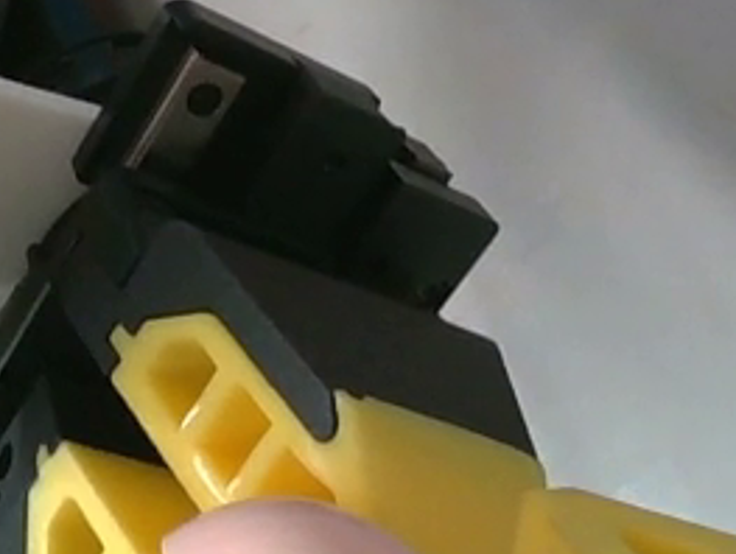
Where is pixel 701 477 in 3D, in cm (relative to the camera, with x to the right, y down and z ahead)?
(8.6, 5.2, 31.6)

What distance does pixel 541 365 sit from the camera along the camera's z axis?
36.3 cm

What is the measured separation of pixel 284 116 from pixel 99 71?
0.220ft

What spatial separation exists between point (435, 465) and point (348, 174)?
60mm

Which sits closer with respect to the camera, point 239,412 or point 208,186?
point 239,412

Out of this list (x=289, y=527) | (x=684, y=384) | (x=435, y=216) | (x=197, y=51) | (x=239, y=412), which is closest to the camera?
(x=289, y=527)

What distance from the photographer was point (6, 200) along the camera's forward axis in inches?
6.82

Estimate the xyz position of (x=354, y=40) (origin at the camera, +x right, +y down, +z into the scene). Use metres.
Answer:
(-0.006, -0.105, 0.486)

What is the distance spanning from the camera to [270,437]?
0.448 feet

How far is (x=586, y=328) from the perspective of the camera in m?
0.354

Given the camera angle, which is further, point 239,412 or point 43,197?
point 43,197

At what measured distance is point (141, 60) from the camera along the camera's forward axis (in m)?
0.166

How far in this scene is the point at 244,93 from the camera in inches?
6.71

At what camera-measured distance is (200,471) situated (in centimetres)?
14.2

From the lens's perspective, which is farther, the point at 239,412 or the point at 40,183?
the point at 40,183

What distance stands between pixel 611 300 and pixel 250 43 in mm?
209

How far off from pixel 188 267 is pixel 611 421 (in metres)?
0.219

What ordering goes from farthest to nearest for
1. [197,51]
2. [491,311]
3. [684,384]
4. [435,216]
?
[491,311] → [684,384] → [435,216] → [197,51]

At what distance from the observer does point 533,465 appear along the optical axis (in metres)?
0.151

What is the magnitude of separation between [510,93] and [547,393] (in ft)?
0.369

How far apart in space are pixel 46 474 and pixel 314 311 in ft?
0.157

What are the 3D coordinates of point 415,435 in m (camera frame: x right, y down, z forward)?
(0.005, 0.018, 0.136)

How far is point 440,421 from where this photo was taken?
0.145 metres
